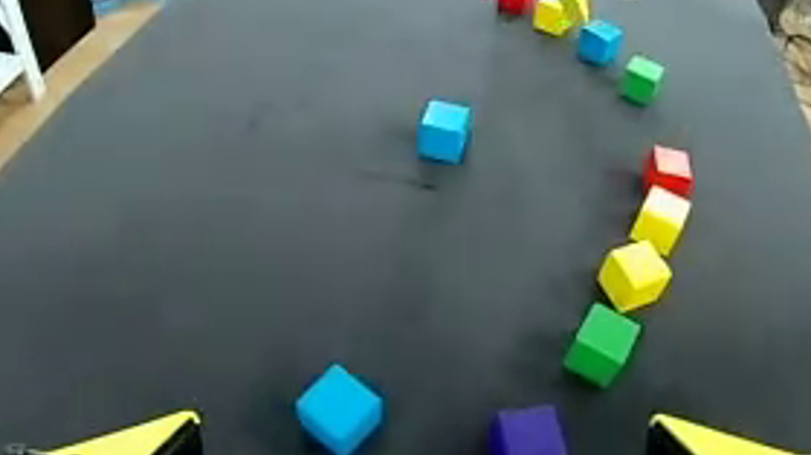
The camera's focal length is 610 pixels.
the blue cube at (337,410) est. width (centimetres)	4
sensor-to-blue cube at (337,410) distance (centimetres)	28
